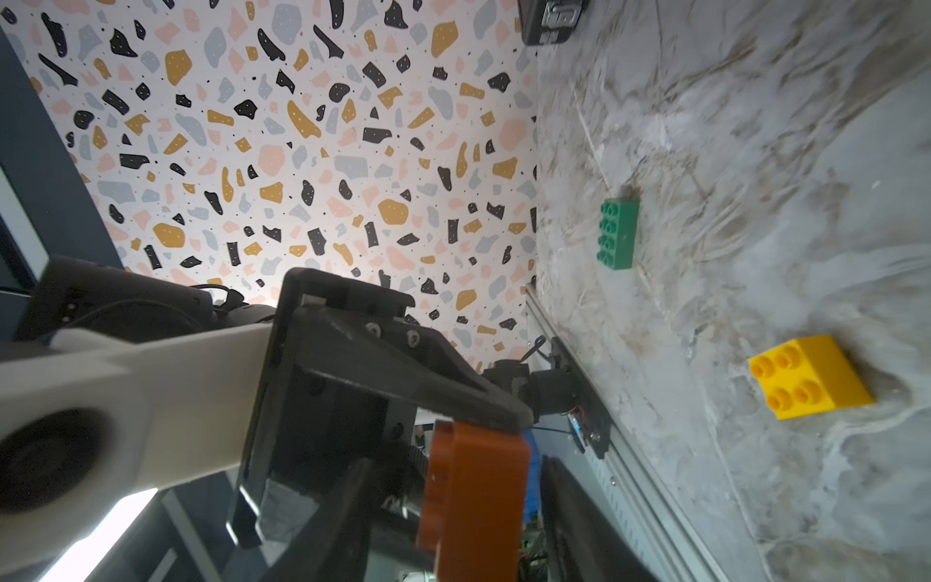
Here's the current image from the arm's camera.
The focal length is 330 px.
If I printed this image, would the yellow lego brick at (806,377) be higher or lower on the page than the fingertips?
Higher.
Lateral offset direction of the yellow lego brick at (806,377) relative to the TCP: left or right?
Right.
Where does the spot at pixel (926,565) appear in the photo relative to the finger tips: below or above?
Below.
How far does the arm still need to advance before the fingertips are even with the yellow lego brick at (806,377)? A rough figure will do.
Approx. 6 cm.
